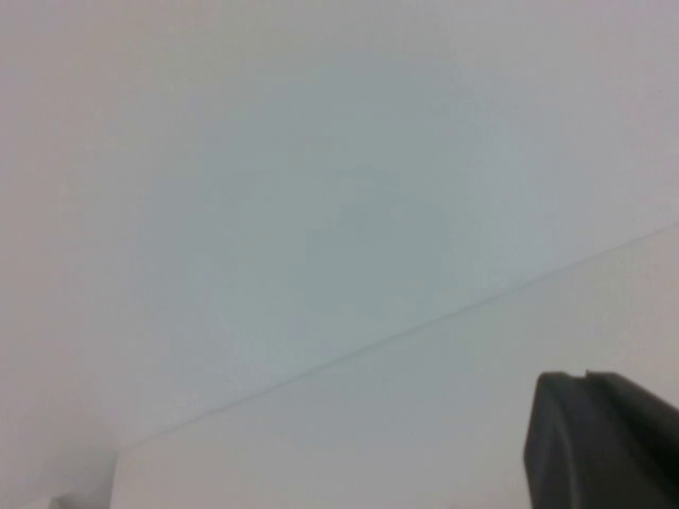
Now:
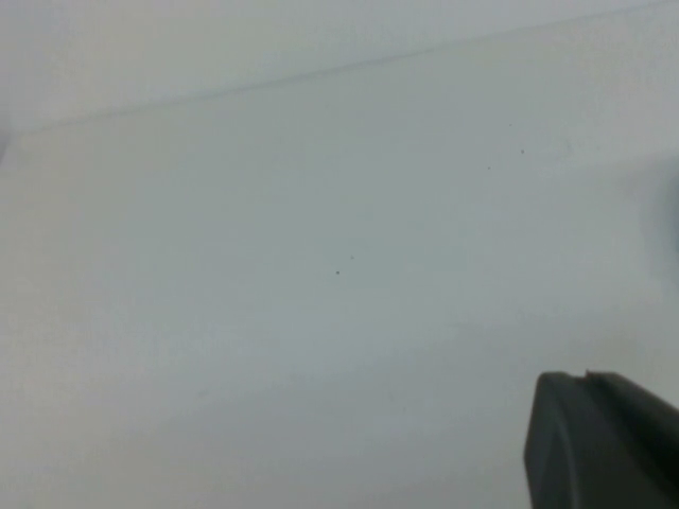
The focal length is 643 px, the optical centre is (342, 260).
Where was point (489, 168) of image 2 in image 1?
hidden
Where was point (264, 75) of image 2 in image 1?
[337, 355]
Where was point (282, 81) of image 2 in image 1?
[353, 356]
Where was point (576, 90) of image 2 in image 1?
[622, 340]
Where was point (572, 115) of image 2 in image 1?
[625, 370]
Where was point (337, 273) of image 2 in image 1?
out of view
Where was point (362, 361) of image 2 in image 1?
out of view
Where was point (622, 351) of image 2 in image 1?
out of view
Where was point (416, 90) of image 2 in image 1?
[475, 354]
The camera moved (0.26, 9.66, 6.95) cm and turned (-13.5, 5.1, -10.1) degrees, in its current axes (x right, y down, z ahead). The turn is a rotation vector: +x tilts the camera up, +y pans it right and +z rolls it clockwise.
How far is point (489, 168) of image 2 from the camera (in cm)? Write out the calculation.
Same point in image 1: hidden, so can't triangulate
Estimated depth ≈ 41.5 cm
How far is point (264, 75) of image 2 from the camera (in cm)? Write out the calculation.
Same point in image 1: (337, 355)
Lens distortion: small
Without the rotation = (337, 355) rotated by (13.5, -5.1, 10.1) degrees = (277, 196)
Disparity in y = 196 - 75 = 121 px
Pixels from centre = 196 - 260 = -64 px
Depth = (focal length * move down - pixels from centre * move ahead) / disparity = (643 * 9.66 - (-64) * 6.95) / 121 = (6211.38 - (-444.8)) / 121 = 6656.18 / 121 = 55.0 cm
